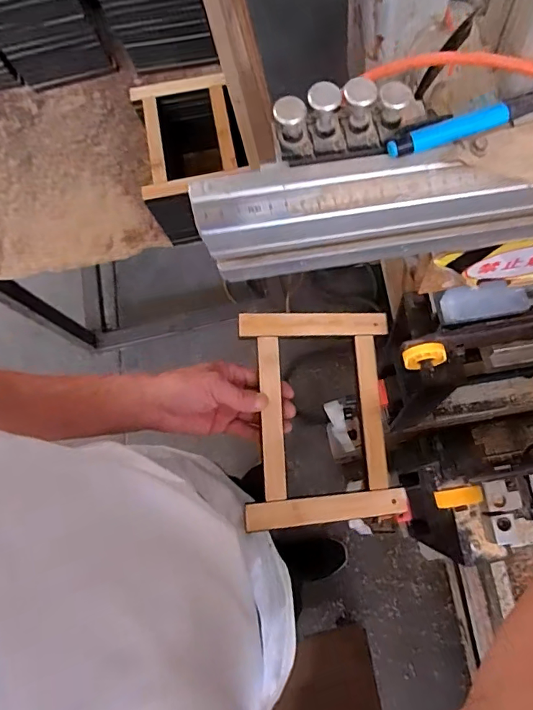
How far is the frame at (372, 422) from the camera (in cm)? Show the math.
Endpoints: (319, 312), (319, 526)
Physical size: about 24.7 cm
Size in the image = 526 - 312 = 214 px
Focal length: about 470 px
Distance from the camera = focal length * physical size / size in the image = 470 * 24.7 / 214 = 54.2 cm
